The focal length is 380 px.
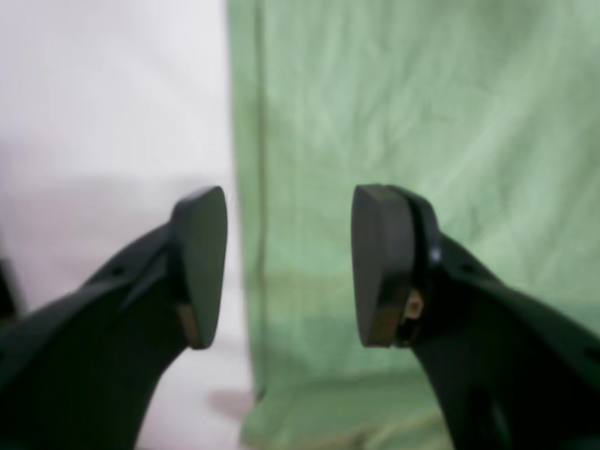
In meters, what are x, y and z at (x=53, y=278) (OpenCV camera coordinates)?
(-0.199, 0.043, 0.302)

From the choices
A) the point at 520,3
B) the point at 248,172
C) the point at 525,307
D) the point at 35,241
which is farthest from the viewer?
the point at 35,241

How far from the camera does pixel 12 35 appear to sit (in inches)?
10.13

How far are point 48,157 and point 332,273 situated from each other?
223mm

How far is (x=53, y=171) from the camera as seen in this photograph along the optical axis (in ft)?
0.896

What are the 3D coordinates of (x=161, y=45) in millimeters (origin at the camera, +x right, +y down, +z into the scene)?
(-78, -101, 214)

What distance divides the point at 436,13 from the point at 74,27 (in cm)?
21.4

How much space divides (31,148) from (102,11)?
0.391 ft

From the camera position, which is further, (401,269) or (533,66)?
(533,66)

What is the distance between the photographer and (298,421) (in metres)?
0.238

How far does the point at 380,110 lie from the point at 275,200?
72 mm

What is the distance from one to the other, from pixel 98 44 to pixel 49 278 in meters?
0.188

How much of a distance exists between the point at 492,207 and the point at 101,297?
0.156 m

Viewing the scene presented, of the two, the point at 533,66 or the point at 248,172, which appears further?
the point at 248,172

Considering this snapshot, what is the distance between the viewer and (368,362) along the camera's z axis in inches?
8.19

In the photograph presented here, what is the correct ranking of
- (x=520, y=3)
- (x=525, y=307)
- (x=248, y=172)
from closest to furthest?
(x=525, y=307) → (x=520, y=3) → (x=248, y=172)

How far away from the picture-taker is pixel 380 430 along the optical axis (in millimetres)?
216

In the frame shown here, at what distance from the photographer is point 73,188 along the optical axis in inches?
10.62

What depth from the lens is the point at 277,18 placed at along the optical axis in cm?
18.5

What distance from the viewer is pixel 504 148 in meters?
0.159

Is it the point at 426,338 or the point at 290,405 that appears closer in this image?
the point at 426,338

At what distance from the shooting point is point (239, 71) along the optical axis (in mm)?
199

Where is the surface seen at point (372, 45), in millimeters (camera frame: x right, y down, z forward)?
(32, -80, 170)
